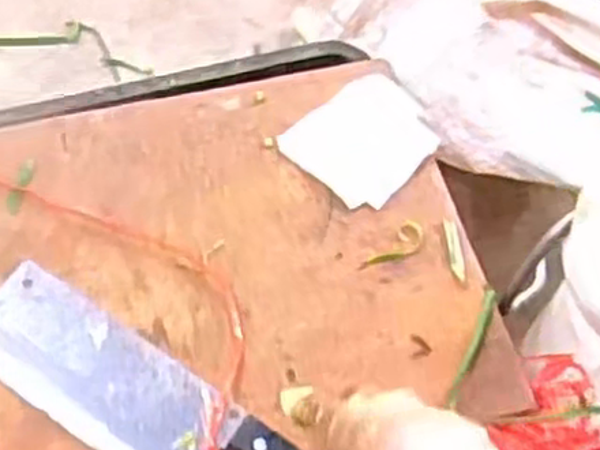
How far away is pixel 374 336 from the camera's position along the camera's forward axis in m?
0.594

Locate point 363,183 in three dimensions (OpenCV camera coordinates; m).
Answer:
(0.043, -0.029, 0.642)

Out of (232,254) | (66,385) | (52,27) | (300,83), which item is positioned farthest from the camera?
(52,27)

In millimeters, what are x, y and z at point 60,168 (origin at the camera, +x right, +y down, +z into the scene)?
(-164, -39, 622)

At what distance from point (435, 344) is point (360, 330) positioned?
0.047 meters

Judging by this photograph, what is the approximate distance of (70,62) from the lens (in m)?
1.011

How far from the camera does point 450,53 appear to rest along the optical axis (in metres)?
0.693

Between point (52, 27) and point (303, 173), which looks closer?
point (303, 173)

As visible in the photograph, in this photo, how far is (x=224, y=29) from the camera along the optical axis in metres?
1.067

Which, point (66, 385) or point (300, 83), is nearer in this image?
point (66, 385)

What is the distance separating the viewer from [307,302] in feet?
1.953

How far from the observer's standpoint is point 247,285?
59.6 cm

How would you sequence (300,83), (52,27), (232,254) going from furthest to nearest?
(52,27) → (300,83) → (232,254)

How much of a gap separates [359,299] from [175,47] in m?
0.533

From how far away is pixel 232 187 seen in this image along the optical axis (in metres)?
0.638

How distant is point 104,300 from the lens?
1.909 feet

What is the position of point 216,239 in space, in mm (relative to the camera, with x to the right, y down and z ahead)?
(-56, 10, 614)

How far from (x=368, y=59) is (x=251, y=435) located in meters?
0.301

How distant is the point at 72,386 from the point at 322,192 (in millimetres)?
214

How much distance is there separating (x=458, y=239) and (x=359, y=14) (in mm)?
203

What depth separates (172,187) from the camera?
2.075 ft

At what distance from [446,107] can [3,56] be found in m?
0.554
